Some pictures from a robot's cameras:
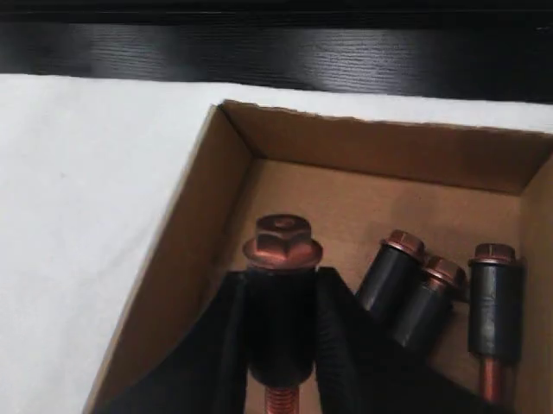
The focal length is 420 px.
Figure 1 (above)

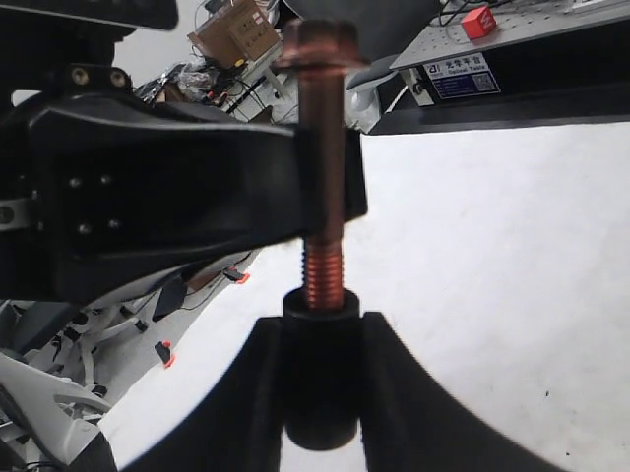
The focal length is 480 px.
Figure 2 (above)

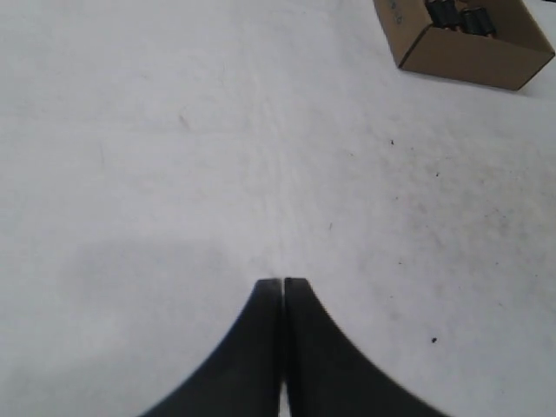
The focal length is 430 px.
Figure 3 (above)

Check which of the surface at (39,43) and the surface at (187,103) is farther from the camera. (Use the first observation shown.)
the surface at (39,43)
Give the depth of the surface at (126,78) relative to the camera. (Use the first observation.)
about 0.307 m
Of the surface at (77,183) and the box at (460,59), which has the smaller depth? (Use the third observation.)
the surface at (77,183)
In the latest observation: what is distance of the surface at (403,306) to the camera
about 0.254 m
